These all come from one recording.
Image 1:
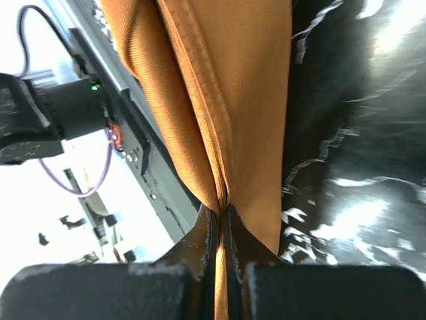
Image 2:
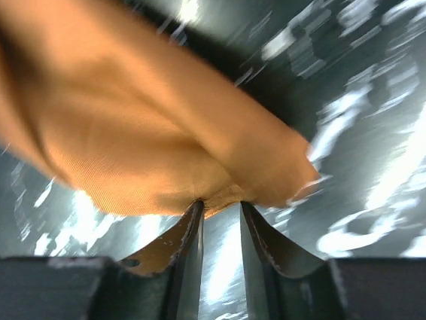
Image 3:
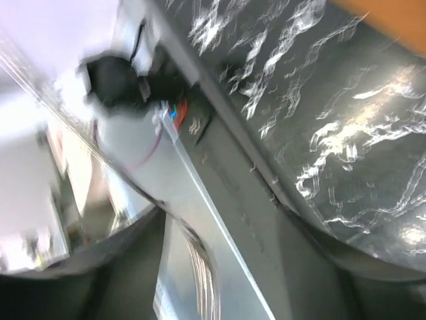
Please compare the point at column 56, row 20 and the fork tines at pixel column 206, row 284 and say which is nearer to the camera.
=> fork tines at pixel column 206, row 284
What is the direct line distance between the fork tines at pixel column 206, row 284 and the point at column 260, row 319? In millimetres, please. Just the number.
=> 142
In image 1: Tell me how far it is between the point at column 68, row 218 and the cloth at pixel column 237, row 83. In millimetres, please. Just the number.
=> 2845
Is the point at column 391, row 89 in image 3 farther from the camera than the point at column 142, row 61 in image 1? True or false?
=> True
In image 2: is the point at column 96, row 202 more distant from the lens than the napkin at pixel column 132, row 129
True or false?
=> True
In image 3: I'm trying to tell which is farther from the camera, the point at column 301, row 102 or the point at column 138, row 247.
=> point at column 301, row 102
